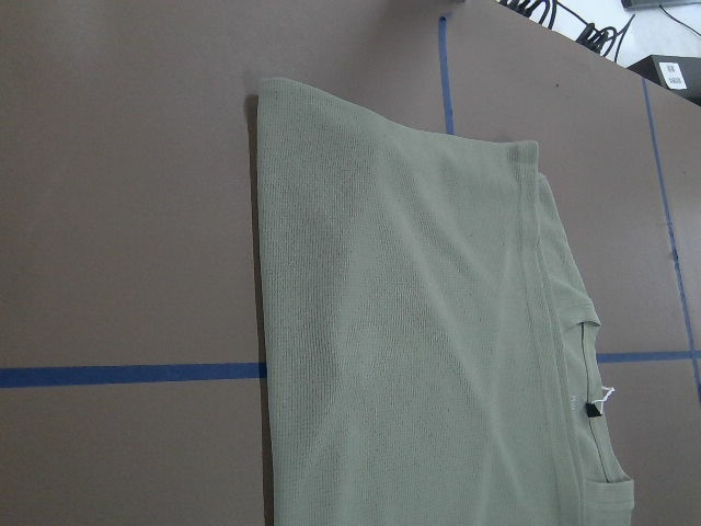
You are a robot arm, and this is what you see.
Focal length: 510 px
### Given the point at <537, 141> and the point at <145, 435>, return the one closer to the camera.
The point at <145, 435> is closer to the camera.

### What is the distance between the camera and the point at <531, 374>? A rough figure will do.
About 47 centimeters from the camera.

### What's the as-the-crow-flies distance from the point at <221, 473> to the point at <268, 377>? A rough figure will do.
Roughly 6 centimeters in a straight line.

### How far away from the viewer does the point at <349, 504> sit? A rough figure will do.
35 centimeters.

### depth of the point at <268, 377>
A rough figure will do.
Roughly 33 centimeters.

